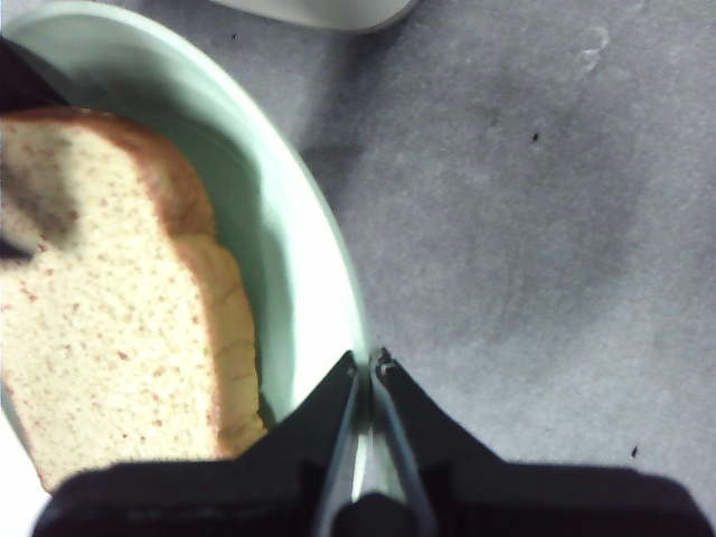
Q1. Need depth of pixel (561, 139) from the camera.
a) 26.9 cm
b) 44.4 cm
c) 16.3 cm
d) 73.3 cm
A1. a

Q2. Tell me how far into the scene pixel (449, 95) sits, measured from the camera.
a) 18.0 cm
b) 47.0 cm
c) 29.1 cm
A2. c

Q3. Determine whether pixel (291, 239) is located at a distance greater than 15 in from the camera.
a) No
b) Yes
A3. a

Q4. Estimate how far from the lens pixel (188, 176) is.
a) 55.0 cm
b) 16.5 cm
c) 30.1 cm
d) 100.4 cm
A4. b

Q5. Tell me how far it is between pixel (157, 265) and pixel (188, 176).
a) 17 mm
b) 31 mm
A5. b

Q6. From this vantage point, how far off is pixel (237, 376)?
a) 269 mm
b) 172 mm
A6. b

